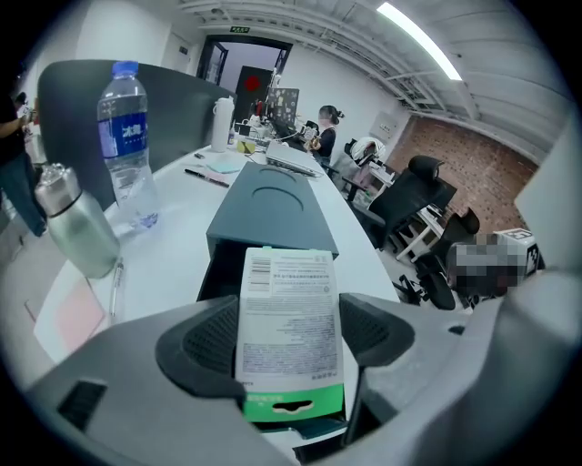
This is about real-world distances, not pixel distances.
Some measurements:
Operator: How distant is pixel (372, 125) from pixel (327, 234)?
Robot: about 168.9 inches
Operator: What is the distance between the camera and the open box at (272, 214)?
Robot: about 6.9 inches
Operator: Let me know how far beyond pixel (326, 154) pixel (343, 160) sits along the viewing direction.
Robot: about 9.4 inches
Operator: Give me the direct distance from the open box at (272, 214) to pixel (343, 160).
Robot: about 75.6 inches
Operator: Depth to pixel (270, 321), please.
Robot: about 3.0 inches
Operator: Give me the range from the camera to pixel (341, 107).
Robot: about 98.1 inches
